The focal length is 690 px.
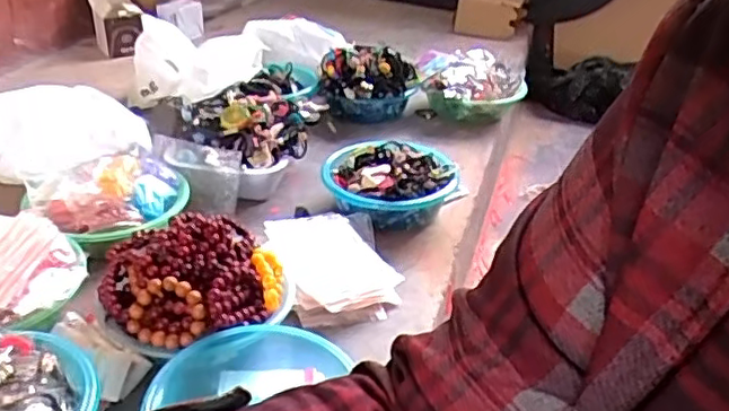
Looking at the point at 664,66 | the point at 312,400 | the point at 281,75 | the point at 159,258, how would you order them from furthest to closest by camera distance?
the point at 281,75 > the point at 159,258 > the point at 312,400 > the point at 664,66

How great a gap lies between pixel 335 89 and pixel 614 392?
123.3cm

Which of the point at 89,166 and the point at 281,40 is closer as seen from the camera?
the point at 89,166

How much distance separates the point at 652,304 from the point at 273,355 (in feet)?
2.070

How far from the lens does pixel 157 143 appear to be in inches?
46.75

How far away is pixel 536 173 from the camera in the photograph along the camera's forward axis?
1.786 meters

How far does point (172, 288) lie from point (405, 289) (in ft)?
1.146

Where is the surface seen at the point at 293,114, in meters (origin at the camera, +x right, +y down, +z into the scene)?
(-0.128, -0.164, 1.243)

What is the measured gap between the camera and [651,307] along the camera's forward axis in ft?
0.763

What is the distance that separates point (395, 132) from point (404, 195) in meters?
0.488

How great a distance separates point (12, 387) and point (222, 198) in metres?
0.527

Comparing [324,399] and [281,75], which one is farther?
[281,75]

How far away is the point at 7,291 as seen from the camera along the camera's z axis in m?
0.798

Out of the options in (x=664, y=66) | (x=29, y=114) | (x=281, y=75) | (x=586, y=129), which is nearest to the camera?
(x=664, y=66)

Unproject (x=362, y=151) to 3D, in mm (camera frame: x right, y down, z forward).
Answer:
(-3, -95, 1214)

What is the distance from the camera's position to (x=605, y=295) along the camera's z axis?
0.822ft

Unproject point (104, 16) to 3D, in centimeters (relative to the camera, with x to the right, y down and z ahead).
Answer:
(-71.7, -52.1, 189.5)

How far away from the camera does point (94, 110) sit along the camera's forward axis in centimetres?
129.8

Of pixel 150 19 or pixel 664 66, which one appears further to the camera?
pixel 150 19

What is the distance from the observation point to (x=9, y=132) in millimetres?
1197

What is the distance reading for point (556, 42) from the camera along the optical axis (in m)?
2.293

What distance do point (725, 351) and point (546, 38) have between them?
88.26 inches

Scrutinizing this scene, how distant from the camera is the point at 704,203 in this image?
22.1cm
